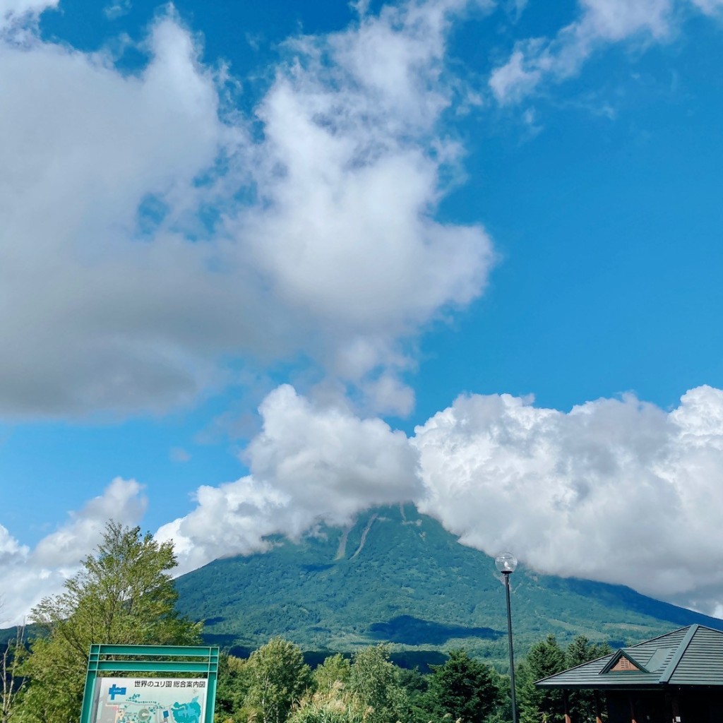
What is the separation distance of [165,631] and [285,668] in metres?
55.1

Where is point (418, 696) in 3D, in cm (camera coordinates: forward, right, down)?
(6975, 634, 3736)

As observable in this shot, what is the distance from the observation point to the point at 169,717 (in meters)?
12.9

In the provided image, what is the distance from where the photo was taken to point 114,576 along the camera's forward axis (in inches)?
977

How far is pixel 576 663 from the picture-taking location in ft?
199

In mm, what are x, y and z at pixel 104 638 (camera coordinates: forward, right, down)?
(22141, -9084, 9809)

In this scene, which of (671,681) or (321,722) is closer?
(321,722)

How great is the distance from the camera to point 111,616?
24.1 metres

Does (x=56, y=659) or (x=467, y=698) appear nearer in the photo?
(x=56, y=659)

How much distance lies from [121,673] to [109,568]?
39.5 feet

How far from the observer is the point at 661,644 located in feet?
94.8

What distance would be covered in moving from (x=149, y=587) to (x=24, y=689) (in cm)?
922

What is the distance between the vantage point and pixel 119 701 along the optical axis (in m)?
12.9

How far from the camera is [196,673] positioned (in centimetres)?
1331

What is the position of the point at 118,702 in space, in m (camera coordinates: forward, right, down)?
(12.91, -5.00, 7.04)

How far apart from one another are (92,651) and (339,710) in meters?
5.59

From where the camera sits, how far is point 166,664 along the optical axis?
43.0ft

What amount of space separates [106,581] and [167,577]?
277cm

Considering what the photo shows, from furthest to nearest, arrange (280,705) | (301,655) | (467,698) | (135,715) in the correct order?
(301,655), (280,705), (467,698), (135,715)

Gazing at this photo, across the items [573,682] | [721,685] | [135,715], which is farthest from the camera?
[573,682]

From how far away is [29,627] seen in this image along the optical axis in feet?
95.1

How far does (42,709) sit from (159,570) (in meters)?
6.07

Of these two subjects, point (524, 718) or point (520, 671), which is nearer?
point (524, 718)
